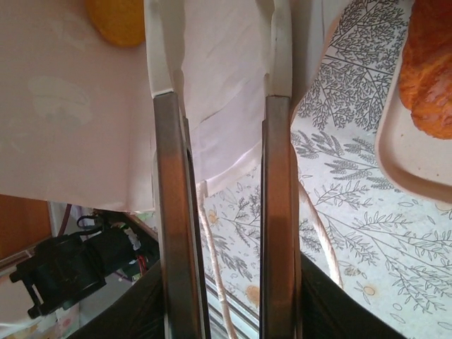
Q1. From the viewpoint of someone looking out from the camera, is the orange-brown bread at (426, 72) on their right or left?
A1. right

Q2. Say the orange-brown bread at (426, 72) is blown rightward. Does it drift toward the middle or the edge of the image?
A2. the edge

